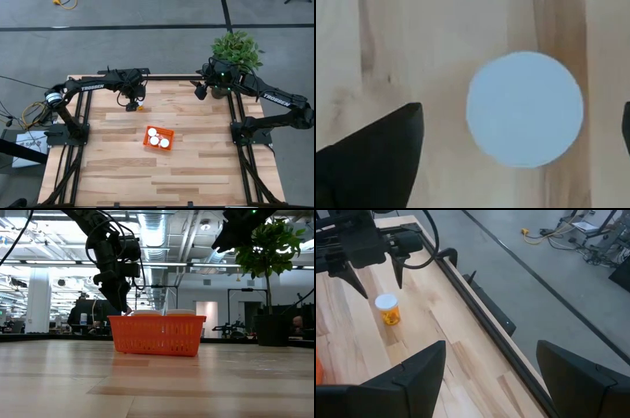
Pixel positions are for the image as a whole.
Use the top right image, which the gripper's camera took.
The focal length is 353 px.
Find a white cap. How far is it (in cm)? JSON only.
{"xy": [525, 110], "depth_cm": 13.3}
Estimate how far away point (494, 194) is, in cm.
20.3
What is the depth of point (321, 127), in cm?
21.1
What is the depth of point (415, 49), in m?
0.205
